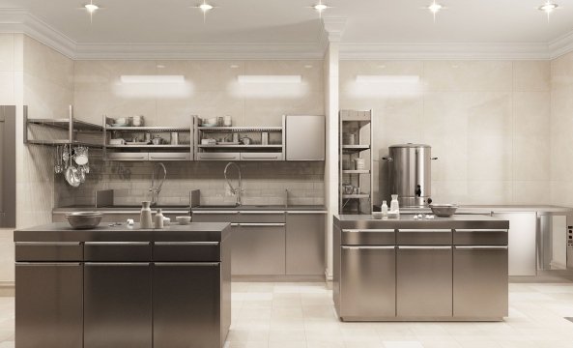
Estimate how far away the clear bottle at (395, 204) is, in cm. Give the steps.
Endpoints: (394, 194), (394, 213)
Real size ≈ 19.7 cm
Apparent size = 213 − 194 = 19 px
Focal length ≈ 460 px
Distance from the camera = focal length × real size ÷ apparent size = 460 × 19.7 ÷ 19 = 476.9 cm
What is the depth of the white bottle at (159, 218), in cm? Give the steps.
Endpoints: (159, 208), (159, 228)
Real size ≈ 16.3 cm
Apparent size = 228 − 208 = 20 px
Distance from the camera = focal length × real size ÷ apparent size = 460 × 16.3 ÷ 20 = 374.9 cm
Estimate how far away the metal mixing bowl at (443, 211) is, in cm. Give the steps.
Endpoints: (429, 207), (457, 207)
Real size ≈ 28.2 cm
Apparent size = 457 − 429 = 28 px
Distance from the camera = focal length × real size ÷ apparent size = 460 × 28.2 ÷ 28 = 463.3 cm
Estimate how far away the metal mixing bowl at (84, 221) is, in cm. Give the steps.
Endpoints: (65, 217), (102, 217)
Real size ≈ 29.8 cm
Apparent size = 102 − 65 = 37 px
Distance from the camera = focal length × real size ÷ apparent size = 460 × 29.8 ÷ 37 = 370.5 cm
